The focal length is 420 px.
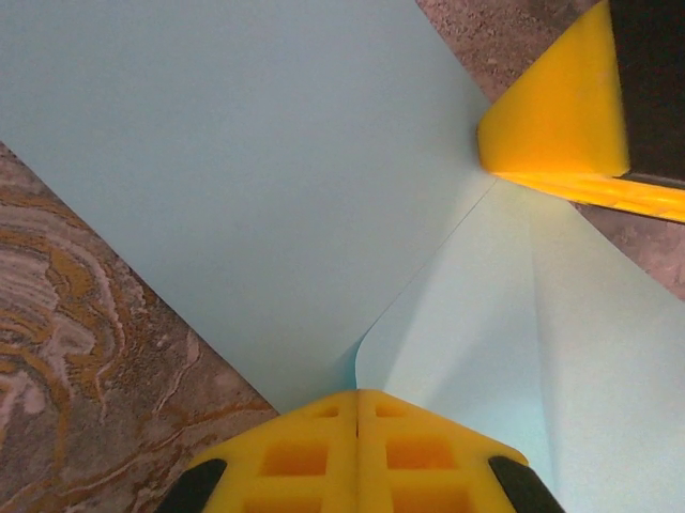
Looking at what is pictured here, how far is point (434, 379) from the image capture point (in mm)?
103

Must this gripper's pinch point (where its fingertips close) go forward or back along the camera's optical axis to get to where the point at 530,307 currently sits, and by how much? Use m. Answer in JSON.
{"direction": "forward", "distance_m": 0.023}

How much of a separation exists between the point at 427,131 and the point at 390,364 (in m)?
0.061

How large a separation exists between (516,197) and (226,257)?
0.267ft

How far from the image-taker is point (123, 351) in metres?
0.080

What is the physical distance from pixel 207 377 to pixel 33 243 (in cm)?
4.1

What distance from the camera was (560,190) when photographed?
0.364 ft

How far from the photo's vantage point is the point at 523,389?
0.113m

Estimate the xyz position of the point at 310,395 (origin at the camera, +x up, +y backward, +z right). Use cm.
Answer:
(-3.1, -9.3, -0.8)

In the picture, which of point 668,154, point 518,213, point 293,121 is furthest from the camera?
point 518,213

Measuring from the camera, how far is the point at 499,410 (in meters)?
0.109

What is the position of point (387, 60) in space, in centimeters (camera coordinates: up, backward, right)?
(5.1, -10.9, 1.0)

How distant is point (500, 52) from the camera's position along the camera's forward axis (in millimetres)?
123

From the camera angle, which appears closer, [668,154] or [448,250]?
[668,154]

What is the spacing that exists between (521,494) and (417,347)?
0.050 meters

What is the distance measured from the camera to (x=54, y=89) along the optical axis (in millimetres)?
80

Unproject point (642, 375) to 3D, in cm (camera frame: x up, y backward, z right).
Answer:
(-3.7, -13.0, 9.3)

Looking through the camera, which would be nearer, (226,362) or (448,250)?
(226,362)

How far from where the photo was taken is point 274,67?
3.82 inches

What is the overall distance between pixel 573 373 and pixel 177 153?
11.9 cm

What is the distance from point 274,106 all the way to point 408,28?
0.149 ft

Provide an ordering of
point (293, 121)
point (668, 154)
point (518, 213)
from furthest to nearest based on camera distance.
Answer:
1. point (518, 213)
2. point (293, 121)
3. point (668, 154)

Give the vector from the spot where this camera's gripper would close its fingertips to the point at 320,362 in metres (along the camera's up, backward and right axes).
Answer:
(0.011, -0.001, -0.007)

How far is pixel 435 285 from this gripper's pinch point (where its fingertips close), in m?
0.037

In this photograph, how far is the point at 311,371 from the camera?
0.093 m

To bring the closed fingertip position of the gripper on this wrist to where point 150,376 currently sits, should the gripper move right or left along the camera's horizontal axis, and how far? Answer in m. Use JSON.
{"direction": "left", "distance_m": 0.040}

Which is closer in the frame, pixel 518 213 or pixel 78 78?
pixel 78 78
